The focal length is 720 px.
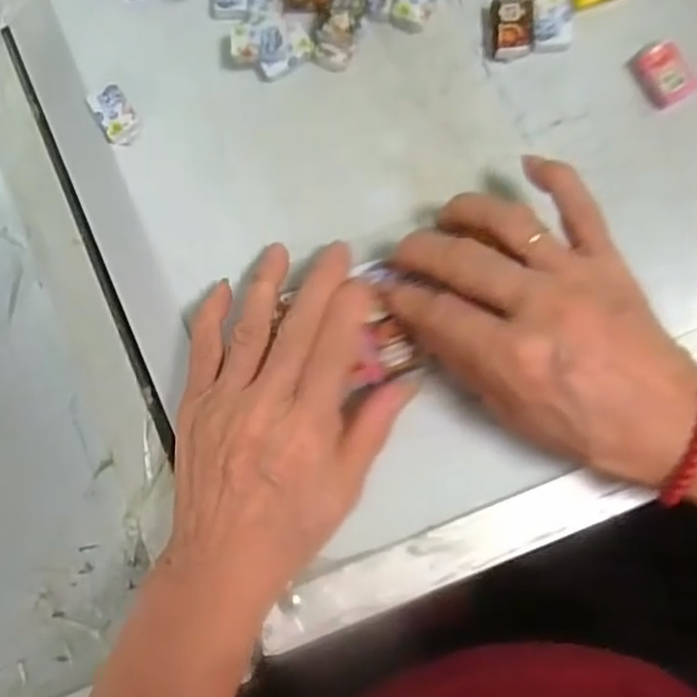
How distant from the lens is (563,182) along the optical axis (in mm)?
287

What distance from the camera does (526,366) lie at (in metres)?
0.266

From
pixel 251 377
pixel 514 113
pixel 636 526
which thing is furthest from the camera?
pixel 636 526

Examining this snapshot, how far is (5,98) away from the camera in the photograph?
34.3cm

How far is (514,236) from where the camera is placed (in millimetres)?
282

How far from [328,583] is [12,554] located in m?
0.153

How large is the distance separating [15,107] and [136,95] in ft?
0.199

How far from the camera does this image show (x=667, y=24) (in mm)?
328

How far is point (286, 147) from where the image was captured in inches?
13.33

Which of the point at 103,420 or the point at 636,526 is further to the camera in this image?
the point at 636,526

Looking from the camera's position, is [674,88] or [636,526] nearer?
[674,88]

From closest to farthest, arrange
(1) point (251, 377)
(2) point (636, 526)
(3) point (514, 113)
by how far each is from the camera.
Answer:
1. (1) point (251, 377)
2. (3) point (514, 113)
3. (2) point (636, 526)

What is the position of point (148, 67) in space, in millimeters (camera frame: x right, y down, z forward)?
(-99, -138, 346)

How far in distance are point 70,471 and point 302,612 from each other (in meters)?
0.129

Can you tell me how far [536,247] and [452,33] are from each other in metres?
0.125

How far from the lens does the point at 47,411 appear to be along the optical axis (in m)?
0.345

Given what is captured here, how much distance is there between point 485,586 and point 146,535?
22.6 centimetres

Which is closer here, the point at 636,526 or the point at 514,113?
the point at 514,113

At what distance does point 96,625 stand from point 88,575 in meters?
0.023

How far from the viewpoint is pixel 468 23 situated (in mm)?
335

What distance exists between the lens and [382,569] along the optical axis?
0.325 m

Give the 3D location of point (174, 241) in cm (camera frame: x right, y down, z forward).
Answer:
(-8.3, -5.1, 33.9)

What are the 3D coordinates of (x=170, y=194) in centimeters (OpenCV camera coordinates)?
(-8.5, -7.4, 33.9)
